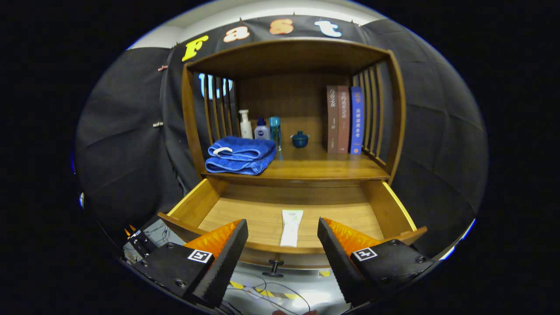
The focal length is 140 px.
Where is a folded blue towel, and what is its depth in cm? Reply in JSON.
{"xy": [240, 155], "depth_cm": 39.8}
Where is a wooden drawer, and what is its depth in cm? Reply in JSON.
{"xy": [393, 205], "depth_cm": 23.8}
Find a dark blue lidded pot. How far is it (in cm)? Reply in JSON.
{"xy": [299, 139], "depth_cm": 56.0}
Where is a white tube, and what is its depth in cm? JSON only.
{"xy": [292, 228], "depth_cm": 30.8}
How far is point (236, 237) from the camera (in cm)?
10.1
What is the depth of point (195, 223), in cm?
30.3
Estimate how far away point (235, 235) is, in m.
0.102
